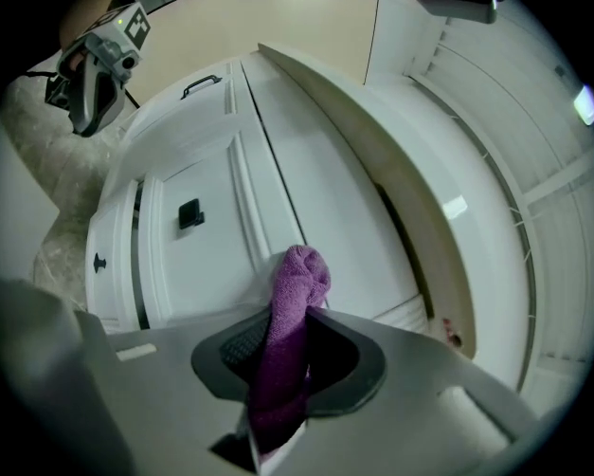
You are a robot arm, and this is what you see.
When the spot at (325,197) and the spot at (278,295) are compared by camera distance, the farther is the spot at (325,197).
Weighing the spot at (297,357) against the cloth at (296,301) for camera distance, the nearer is the spot at (297,357).
In camera coordinates, the spot at (361,235) has a depth of 5.2 inches.
The spot at (178,195) lies at roughly 6.1 inches from the camera.
